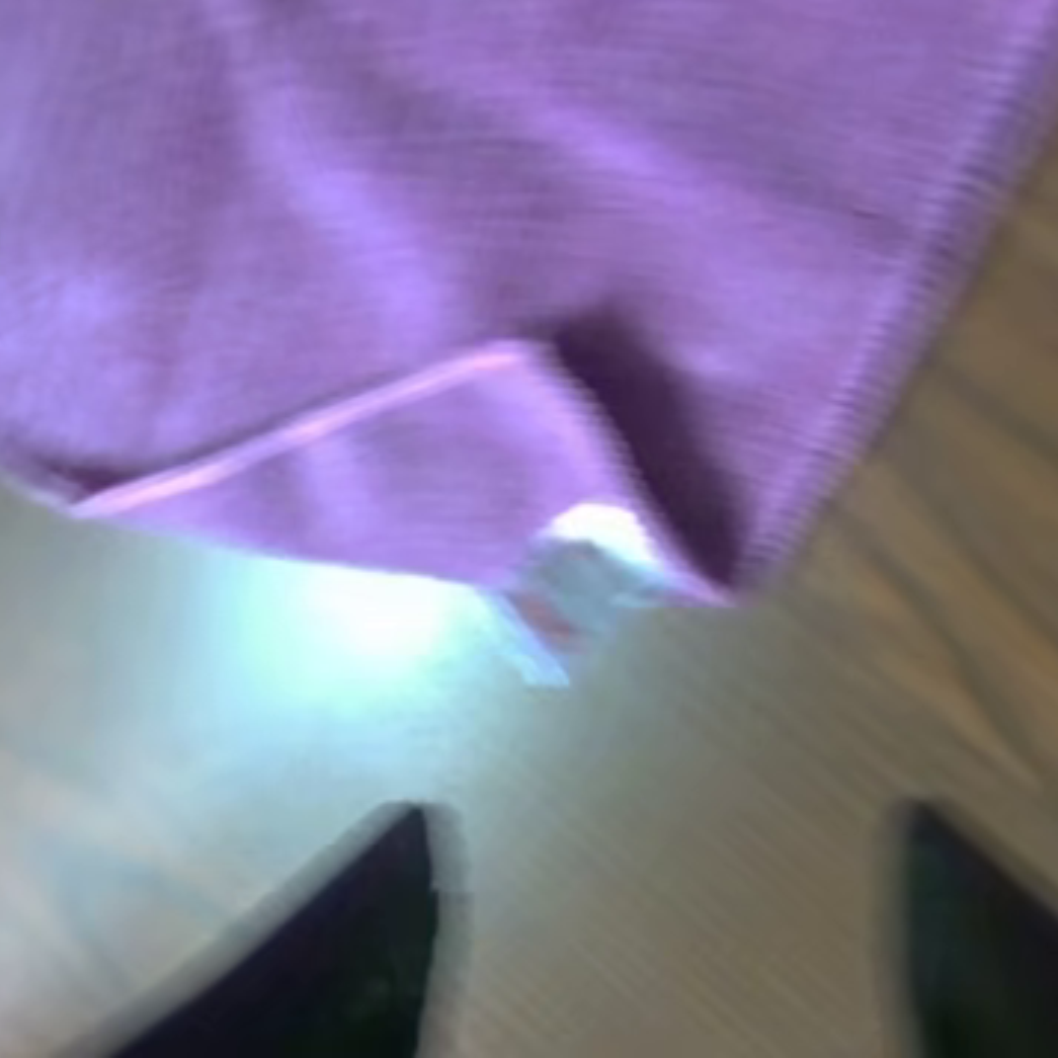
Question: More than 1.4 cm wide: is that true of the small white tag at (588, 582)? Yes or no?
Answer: Yes

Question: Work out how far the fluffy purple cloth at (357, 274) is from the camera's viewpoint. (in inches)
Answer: About 7.9 in

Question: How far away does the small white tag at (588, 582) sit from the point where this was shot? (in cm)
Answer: About 20.7 cm

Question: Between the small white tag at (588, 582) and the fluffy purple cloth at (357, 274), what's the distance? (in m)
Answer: About 0.081 m

